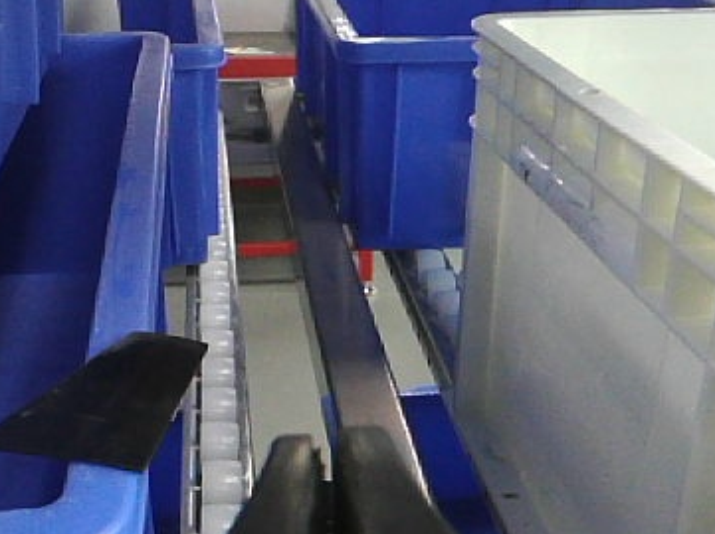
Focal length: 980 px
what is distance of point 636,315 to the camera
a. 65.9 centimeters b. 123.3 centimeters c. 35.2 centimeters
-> c. 35.2 centimeters
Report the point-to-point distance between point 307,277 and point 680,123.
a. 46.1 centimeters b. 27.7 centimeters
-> b. 27.7 centimeters
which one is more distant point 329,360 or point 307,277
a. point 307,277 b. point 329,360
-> a. point 307,277
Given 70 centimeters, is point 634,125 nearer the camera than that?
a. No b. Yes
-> b. Yes
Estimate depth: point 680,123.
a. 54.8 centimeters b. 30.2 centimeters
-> a. 54.8 centimeters
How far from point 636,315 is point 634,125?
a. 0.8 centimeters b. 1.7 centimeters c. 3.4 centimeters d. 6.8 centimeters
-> d. 6.8 centimeters
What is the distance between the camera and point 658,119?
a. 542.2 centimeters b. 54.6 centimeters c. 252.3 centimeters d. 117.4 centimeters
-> b. 54.6 centimeters
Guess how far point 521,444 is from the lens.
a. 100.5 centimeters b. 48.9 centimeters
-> b. 48.9 centimeters
